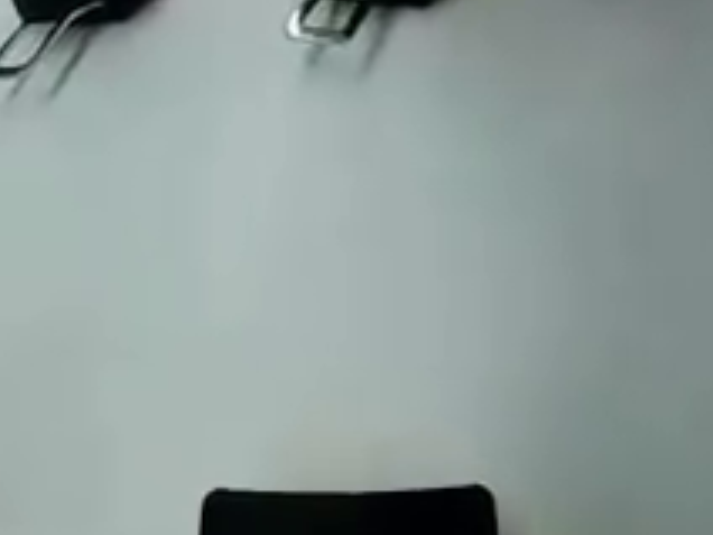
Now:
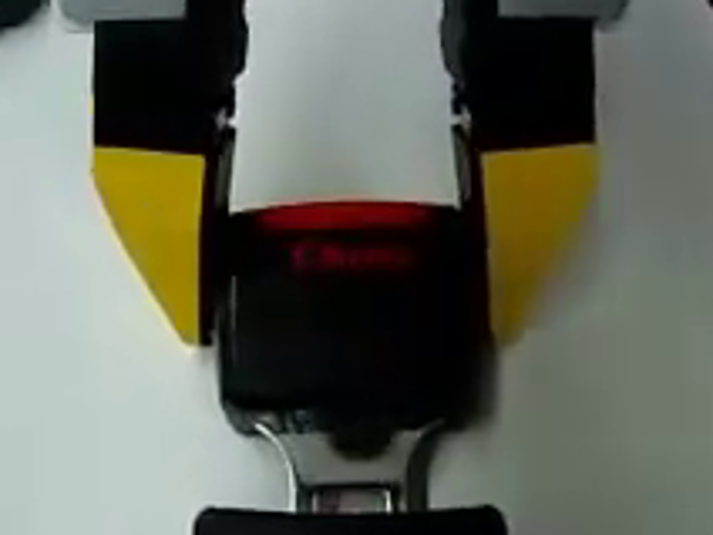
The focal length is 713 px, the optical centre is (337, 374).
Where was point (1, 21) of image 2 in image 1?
[105, 14]
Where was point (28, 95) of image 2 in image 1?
[124, 90]
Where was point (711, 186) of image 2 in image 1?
out of view
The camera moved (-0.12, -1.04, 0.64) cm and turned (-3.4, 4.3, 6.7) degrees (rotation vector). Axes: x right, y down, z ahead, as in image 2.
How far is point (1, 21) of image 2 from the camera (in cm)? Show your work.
Match in image 1: (105, 14)
Lens distortion: too large to triangulate
Depth ≈ 19.7 cm
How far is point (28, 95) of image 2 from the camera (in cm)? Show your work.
Match in image 1: (124, 90)
Lens distortion: too large to triangulate
Depth ≈ 18.5 cm
